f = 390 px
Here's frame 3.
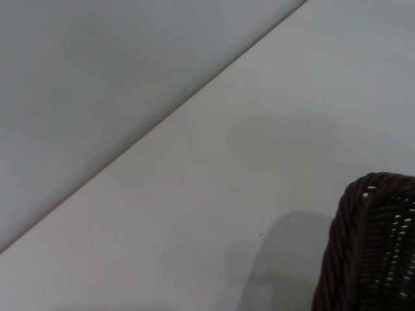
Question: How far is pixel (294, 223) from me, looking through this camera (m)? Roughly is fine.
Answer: 0.33 m

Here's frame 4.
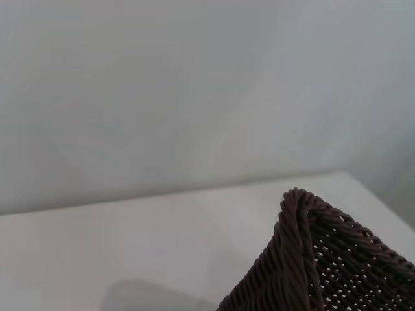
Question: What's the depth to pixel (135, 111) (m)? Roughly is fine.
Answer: 0.38 m

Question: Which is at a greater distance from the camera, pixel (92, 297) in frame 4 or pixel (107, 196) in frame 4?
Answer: pixel (107, 196) in frame 4

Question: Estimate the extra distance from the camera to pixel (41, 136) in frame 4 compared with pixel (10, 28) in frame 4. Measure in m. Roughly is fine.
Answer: 0.07 m

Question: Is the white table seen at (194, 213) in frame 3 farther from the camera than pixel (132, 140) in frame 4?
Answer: no

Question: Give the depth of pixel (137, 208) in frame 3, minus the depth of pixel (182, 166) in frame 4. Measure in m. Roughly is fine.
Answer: -0.15 m

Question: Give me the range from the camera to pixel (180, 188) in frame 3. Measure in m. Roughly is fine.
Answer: 0.35 m

